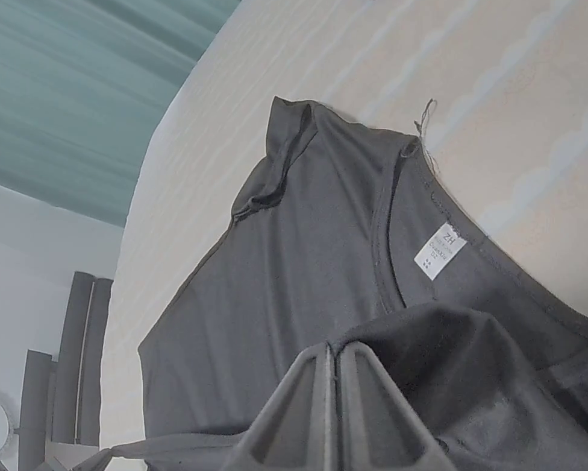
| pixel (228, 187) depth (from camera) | 0.48m |
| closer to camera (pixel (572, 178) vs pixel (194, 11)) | Pixel (572, 178) |
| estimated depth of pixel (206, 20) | 1.25m |
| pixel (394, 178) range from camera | 0.22m |
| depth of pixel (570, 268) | 0.12m |
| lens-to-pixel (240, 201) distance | 0.38m |
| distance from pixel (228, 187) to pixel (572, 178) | 0.43m |
